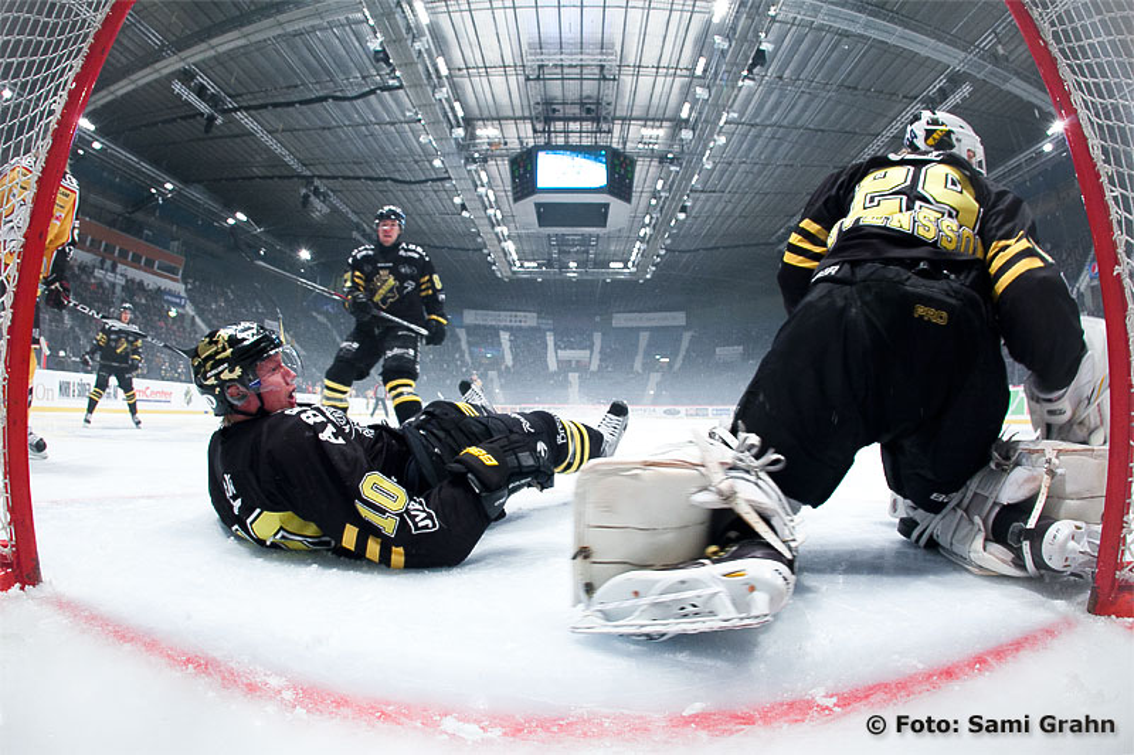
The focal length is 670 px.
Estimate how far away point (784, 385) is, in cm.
132.1
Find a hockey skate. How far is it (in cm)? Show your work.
Location: (693, 594)
Edges: (571, 628), (793, 574)
Size in pixels = sqrt((793 - 571)**2 + (628 - 574)**2) = 228 px
Physical size ~ 32.7 cm
Distance from the camera = focal length * physical size / size in pixels = 670 * 32.7 / 228 = 96.1 cm
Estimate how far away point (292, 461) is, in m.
1.471
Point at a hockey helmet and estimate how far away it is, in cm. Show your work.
Location: (236, 361)
Edges: (196, 384), (278, 335)
Size in pixels = sqrt((278 - 196)**2 + (384 - 335)**2) = 96 px
Physical size ~ 23.2 cm
Distance from the camera = focal length * physical size / size in pixels = 670 * 23.2 / 96 = 161.9 cm
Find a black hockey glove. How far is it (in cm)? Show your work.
Location: (503, 469)
Edges: (447, 470), (550, 461)
Size in pixels = sqrt((550 - 447)**2 + (470 - 461)**2) = 103 px
Physical size ~ 25.3 cm
Distance from the camera = focal length * physical size / size in pixels = 670 * 25.3 / 103 = 164.6 cm
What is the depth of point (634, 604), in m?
0.965
